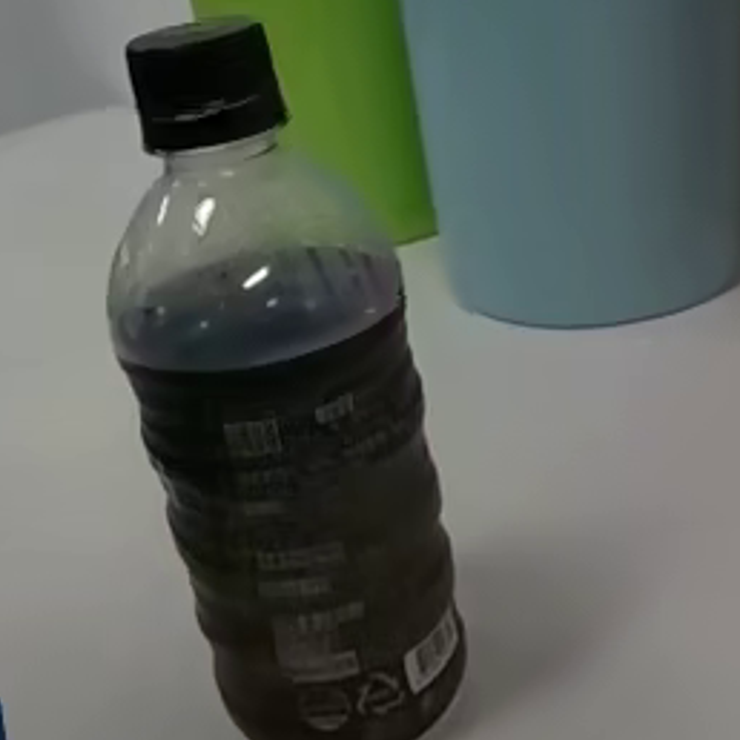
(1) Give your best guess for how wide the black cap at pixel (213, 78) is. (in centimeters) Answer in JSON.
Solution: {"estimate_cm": 3.0}
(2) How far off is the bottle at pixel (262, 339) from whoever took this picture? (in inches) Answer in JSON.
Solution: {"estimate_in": 9.3}
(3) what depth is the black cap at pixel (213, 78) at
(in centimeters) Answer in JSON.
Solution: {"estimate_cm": 22.9}
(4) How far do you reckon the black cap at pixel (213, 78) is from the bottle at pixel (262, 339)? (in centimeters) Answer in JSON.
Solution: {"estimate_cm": 5.4}
